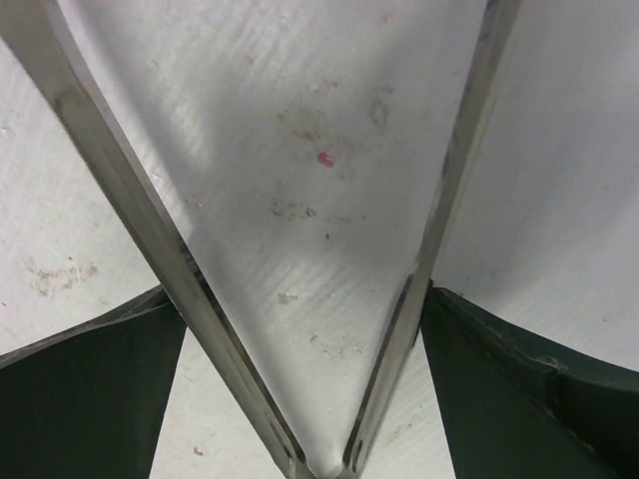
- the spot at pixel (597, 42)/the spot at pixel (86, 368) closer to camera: spot at pixel (86, 368)
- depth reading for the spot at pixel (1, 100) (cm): 12.6
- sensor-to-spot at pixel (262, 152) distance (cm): 13.0
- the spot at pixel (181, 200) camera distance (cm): 13.8
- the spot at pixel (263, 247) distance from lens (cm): 14.5
